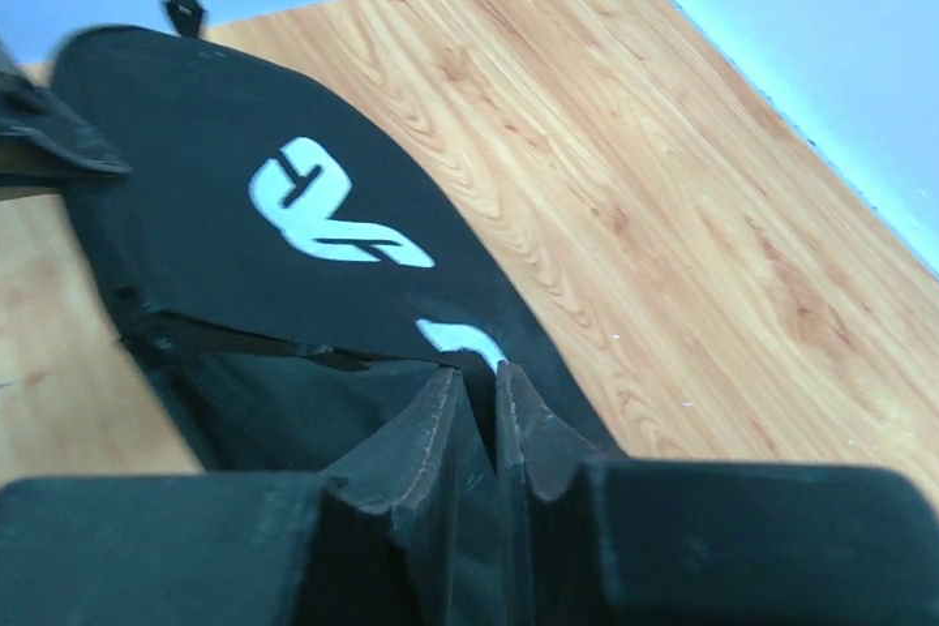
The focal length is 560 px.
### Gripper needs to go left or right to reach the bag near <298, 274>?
left

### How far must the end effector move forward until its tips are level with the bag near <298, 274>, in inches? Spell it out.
four inches

